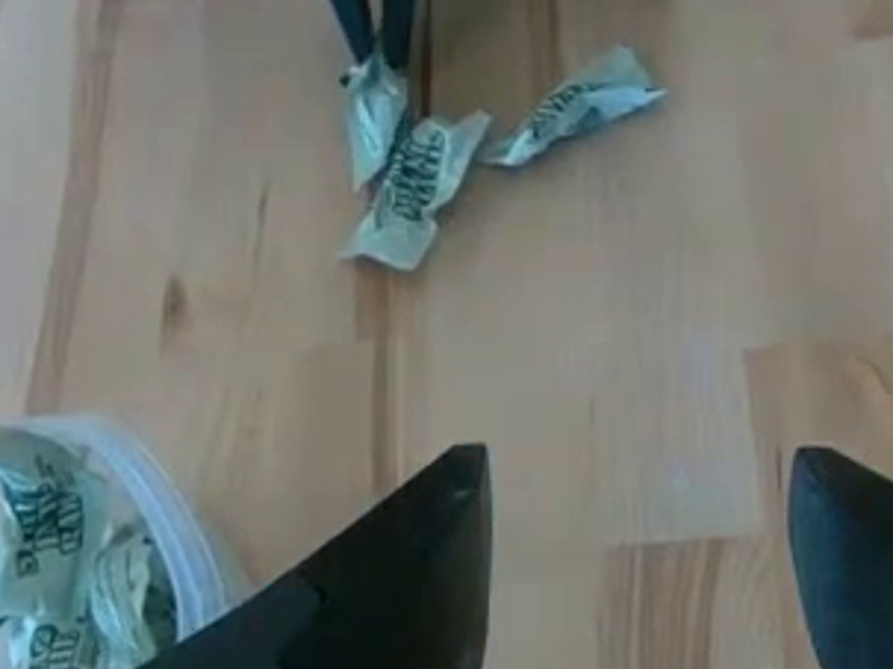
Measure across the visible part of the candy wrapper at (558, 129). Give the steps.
Actual span ≈ 5.1 cm
Edges: (509, 167), (641, 68)
Apparent span = sqrt((641 - 509)^2 + (167 - 68)^2) = 165 px
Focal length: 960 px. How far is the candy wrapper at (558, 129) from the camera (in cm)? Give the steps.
Distance from the camera = focal length * actual span / apparent span = 960 * 5.1 / 165 = 29.7 cm
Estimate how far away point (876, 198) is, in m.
0.262
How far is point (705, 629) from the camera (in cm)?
22.9
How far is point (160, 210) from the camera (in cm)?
31.3
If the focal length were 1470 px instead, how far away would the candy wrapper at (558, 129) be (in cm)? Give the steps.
Distance from the camera = focal length * actual span / apparent span = 1470 * 5.1 / 165 = 45.4 cm
